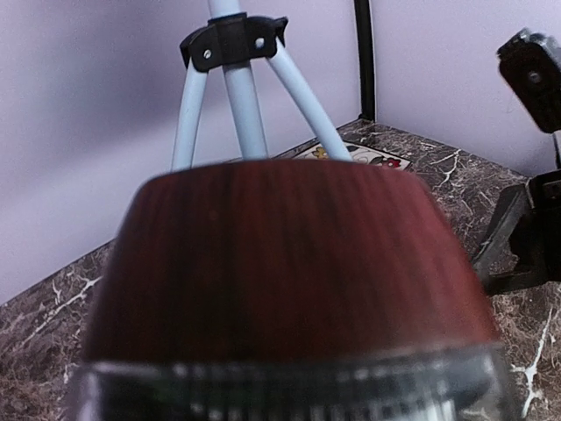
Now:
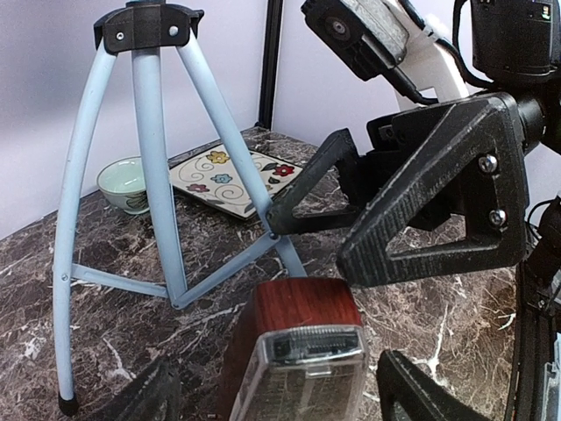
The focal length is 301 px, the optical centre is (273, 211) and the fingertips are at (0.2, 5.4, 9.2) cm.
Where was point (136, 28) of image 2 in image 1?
[222, 44]
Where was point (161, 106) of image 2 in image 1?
[259, 116]
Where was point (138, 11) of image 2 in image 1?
[221, 28]
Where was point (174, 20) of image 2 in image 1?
[259, 32]
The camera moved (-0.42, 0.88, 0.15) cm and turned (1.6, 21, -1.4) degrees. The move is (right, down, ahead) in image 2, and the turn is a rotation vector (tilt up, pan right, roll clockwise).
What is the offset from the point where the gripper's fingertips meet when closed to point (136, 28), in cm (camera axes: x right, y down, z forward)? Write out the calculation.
Same point in image 1: (222, 44)
Lens distortion: too large to triangulate
Depth ≈ 13.3 cm
Right of the camera ≈ -7.5 cm
Down from the camera ≈ -10.1 cm
Offset = (right, down, depth) - fingertips = (-7.5, -10.1, 13.3) - (0.2, 5.4, 9.2) = (-7.7, -15.5, 4.1) cm
Would the fingertips close on that exact spot? no
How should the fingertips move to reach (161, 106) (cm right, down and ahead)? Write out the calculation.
Same point in image 1: (259, 116)
Lens distortion: too large to triangulate
Depth ≈ 18.2 cm
Right of the camera ≈ -7.4 cm
Down from the camera ≈ -6.9 cm
Offset = (right, down, depth) - fingertips = (-7.4, -6.9, 18.2) - (0.2, 5.4, 9.2) = (-7.6, -12.3, 9.0) cm
Would the fingertips close on that exact spot? no
